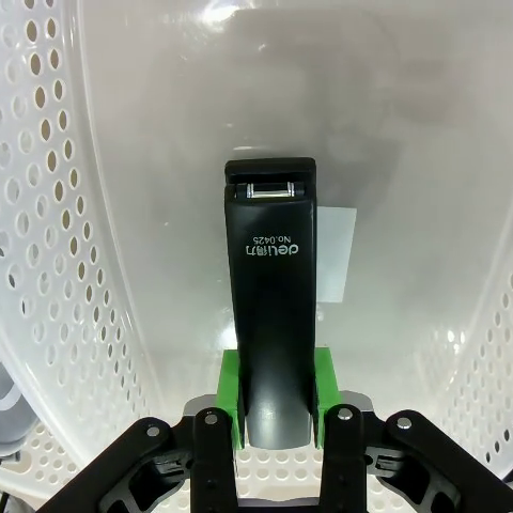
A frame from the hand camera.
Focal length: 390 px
camera-to-stapler distance = 0.116m
the stapler aperture needed = 0.025m
